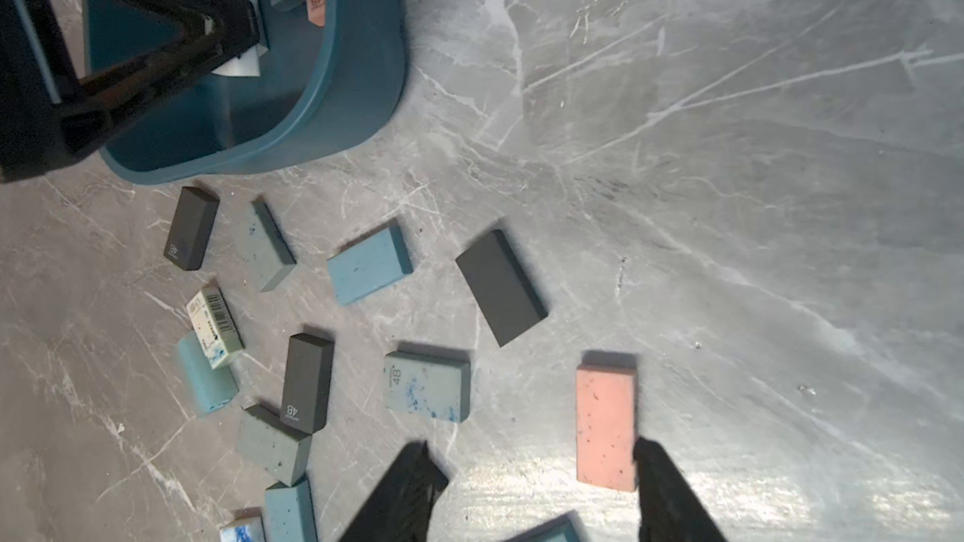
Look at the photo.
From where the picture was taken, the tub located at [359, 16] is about 20 cm away.
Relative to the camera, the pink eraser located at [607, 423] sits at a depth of 19 cm.
